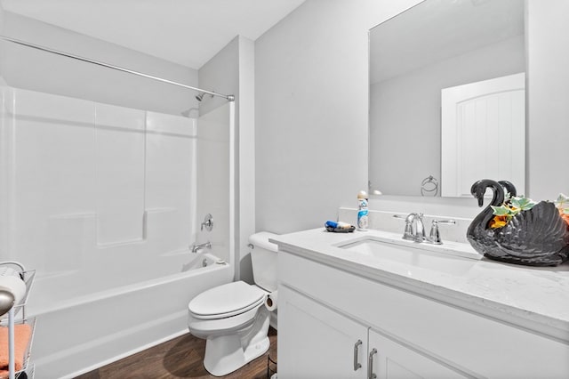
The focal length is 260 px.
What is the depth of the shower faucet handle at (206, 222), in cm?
237.9
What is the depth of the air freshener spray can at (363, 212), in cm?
131.0
